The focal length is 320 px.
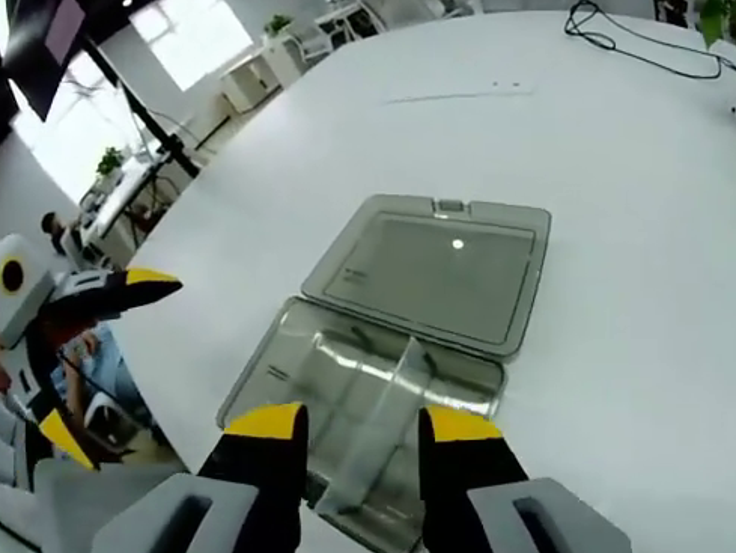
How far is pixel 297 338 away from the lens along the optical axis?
0.24m

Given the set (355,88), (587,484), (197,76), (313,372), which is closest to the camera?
(587,484)

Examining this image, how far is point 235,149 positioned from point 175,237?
0.28m

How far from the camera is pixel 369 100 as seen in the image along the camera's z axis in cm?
51.4

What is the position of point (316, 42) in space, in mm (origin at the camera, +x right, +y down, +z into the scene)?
(-540, -2484, 2710)

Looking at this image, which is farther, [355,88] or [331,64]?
[331,64]

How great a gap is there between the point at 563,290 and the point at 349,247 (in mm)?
171

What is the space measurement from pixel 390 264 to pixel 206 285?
0.27 m

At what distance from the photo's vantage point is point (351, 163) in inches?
15.74

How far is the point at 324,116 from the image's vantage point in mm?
552

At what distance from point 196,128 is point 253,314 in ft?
16.00

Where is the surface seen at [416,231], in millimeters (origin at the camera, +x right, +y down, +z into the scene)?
(38, -36, 251)

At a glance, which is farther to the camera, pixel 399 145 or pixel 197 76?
pixel 197 76

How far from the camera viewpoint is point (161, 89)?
3.30 m

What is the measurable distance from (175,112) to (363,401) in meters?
5.02

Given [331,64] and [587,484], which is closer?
[587,484]

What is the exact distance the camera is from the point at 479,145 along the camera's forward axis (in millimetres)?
317

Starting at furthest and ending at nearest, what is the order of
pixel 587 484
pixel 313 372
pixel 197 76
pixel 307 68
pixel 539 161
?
pixel 197 76 → pixel 307 68 → pixel 539 161 → pixel 313 372 → pixel 587 484

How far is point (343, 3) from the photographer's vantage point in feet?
9.33

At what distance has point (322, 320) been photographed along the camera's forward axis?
0.786 ft

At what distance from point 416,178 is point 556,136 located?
0.17 meters

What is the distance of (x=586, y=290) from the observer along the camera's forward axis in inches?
7.31

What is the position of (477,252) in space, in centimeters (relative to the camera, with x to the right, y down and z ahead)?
(7.8, -1.7, 21.7)
